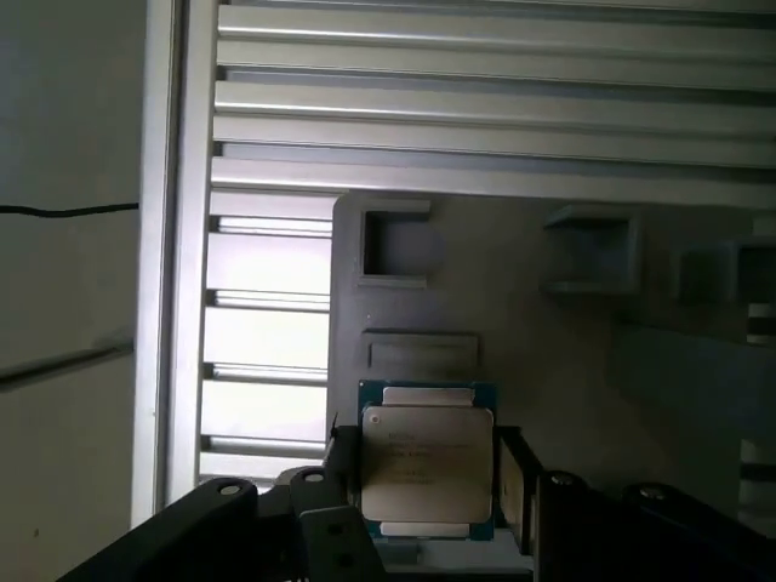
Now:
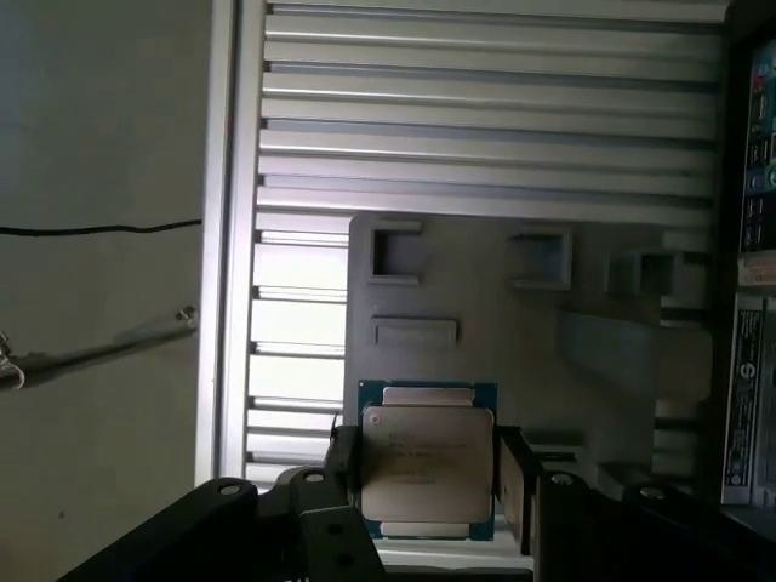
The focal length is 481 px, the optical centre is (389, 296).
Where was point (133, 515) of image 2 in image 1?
[117, 532]
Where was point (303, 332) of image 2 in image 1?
[273, 351]
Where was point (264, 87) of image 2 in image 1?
[221, 26]
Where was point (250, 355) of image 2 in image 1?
[203, 381]
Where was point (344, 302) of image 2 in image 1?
[327, 310]
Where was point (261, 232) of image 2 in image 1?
[217, 218]
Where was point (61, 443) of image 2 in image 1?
[39, 454]
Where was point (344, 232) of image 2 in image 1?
[327, 218]
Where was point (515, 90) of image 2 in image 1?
[555, 28]
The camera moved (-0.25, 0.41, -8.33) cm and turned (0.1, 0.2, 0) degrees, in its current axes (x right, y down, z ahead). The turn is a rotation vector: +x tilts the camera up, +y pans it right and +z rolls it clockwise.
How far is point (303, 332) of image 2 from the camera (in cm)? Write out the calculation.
Match in image 1: (273, 351)
Lens distortion: small
Without the rotation = (273, 351) rotated by (-0.1, -0.2, 0) degrees = (271, 352)
Disparity in x = 271 - 303 = -32 px
Pixels from centre = 271 - 389 = -118 px
Depth = (focal length * move right - pixels from centre * move ahead) / disparity = (481 * (-0.25) - (-118) * (-8.33)) / (-32) = (-120.25 - 982.94) / (-32) = -1103.19 / (-32) = 34.5 cm
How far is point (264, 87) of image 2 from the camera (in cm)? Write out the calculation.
Match in image 1: (221, 26)
Lens distortion: small
Without the rotation = (221, 26) rotated by (-0.1, -0.2, 0) degrees = (219, 27)
Disparity in y = 27 - 87 = -60 px
Pixels from centre = 27 - 296 = -269 px
Depth = (focal length * move down - pixels from centre * move ahead) / disparity = (481 * 0.41 - (-269) * (-8.33)) / (-60) = (197.21 - 2240.77) / (-60) = -2043.56 / (-60) = 34.1 cm
